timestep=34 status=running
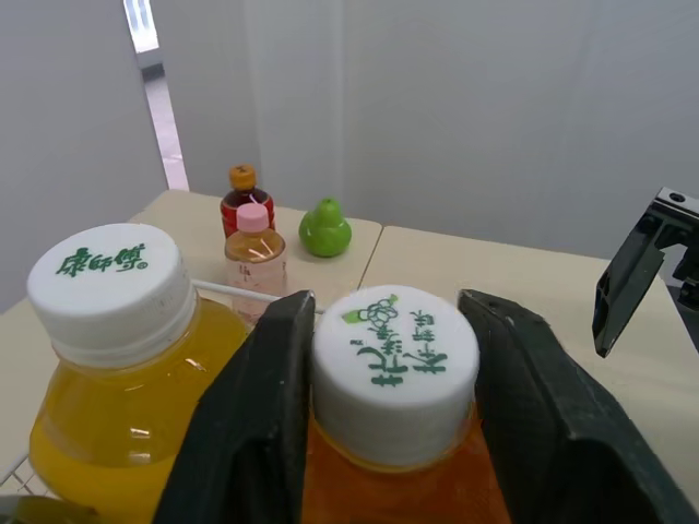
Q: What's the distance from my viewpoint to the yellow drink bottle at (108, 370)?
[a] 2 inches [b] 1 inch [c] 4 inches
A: c
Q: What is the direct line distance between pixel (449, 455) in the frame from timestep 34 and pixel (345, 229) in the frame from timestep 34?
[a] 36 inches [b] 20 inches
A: b
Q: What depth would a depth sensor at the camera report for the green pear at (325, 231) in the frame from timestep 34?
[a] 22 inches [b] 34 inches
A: a
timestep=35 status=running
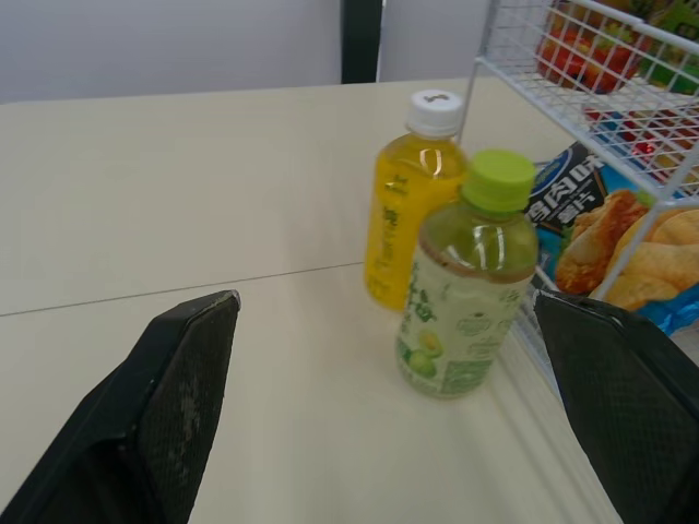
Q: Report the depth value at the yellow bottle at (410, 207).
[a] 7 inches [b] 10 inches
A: b
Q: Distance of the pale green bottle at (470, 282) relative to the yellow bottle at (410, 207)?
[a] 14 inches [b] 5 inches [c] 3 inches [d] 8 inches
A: c
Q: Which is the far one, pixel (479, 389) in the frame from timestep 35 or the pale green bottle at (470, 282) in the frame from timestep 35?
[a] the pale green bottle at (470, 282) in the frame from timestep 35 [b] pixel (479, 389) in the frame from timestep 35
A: b
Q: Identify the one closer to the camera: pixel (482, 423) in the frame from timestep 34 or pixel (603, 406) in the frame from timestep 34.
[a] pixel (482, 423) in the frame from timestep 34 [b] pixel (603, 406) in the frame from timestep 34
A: b
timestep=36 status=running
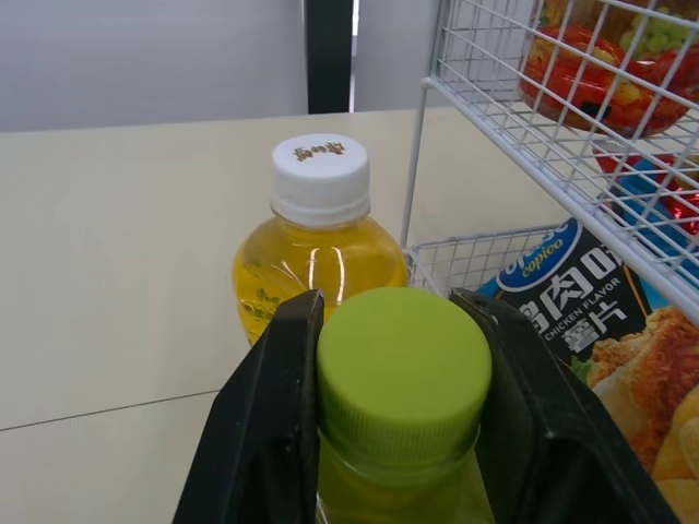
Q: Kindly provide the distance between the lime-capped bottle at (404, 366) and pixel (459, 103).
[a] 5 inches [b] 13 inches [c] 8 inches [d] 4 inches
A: a
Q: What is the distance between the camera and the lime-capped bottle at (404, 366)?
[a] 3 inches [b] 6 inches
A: a
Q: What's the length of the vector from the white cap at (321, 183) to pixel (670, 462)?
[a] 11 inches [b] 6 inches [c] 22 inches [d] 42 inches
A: b
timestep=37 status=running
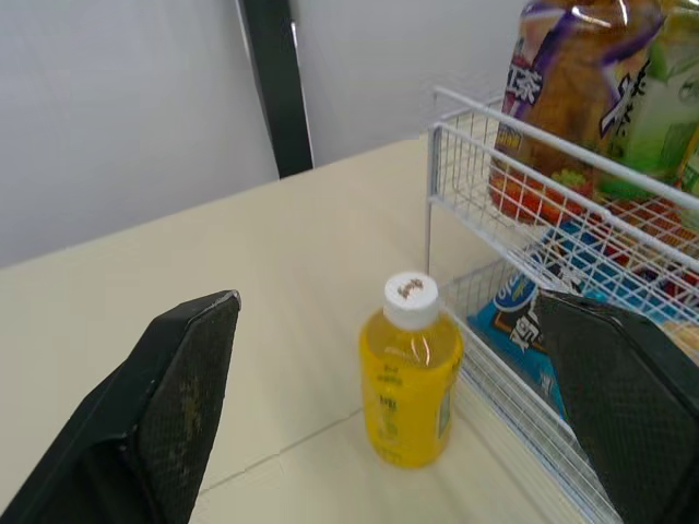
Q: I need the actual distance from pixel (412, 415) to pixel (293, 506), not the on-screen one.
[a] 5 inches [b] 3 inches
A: a
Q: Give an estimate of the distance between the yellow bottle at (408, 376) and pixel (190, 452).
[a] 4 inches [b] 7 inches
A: b
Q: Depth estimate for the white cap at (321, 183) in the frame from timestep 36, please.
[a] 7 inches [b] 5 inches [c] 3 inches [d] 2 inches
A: b
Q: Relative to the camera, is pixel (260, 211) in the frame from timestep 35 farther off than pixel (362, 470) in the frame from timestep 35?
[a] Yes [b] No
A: a
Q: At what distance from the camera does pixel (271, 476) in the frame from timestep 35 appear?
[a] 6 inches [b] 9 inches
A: b
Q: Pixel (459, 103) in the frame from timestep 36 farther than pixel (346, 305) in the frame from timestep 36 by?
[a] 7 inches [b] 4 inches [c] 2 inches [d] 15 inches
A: b
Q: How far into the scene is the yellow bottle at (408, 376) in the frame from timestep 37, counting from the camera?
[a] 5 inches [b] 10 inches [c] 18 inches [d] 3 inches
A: b
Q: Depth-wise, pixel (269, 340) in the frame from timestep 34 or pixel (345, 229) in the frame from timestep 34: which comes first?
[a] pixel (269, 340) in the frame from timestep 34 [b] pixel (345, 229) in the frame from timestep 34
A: a
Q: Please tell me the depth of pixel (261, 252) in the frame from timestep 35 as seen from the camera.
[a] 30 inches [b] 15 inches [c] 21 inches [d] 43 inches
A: b
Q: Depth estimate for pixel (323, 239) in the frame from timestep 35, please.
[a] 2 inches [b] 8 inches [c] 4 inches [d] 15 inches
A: d
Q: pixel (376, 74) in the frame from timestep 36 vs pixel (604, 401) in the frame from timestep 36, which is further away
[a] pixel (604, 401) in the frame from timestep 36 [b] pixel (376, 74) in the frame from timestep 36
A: b
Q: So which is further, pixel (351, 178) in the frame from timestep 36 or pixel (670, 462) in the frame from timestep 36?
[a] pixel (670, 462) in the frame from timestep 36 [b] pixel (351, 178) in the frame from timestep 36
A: a
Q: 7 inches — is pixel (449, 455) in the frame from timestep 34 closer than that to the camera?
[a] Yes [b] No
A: a
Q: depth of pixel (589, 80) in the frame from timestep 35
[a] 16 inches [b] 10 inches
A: b
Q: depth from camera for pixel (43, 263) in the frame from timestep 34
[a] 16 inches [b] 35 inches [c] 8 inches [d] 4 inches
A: d
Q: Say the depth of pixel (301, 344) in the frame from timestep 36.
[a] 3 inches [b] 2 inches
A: a
